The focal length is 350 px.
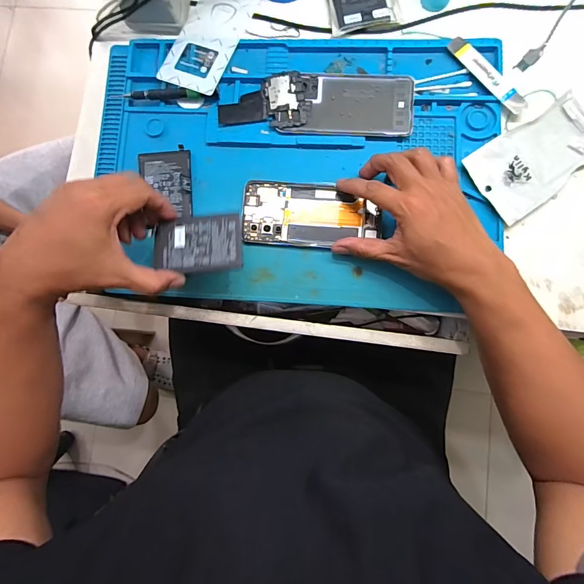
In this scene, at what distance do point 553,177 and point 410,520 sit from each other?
378 mm

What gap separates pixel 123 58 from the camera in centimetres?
42.4

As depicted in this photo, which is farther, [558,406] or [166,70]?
[166,70]

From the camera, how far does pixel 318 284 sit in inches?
15.88

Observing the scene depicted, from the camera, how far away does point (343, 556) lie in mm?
232

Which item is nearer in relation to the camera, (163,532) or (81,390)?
(163,532)

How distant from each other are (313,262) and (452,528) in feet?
0.85

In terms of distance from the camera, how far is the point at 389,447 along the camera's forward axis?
1.143ft

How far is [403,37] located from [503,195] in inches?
9.02

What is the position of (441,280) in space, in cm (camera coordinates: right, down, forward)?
(14.2, -1.3, 33.9)

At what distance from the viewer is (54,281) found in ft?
0.94

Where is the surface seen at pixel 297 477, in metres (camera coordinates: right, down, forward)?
(0.004, 0.150, 0.299)

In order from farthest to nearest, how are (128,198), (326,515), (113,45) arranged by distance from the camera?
(113,45) > (128,198) > (326,515)

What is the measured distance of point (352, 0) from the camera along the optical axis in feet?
1.36

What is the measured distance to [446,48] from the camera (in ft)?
1.32

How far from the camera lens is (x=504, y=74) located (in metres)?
0.40

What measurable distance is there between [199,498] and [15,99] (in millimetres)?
1577

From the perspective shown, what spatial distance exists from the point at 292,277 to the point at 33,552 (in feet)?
1.00

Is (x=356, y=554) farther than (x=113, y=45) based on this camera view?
No

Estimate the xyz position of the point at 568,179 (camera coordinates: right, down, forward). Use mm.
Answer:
(308, -127, 393)

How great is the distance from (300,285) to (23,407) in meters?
0.29

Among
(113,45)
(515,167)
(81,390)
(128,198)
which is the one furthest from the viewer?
(81,390)

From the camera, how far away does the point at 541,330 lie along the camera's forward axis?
1.080 feet
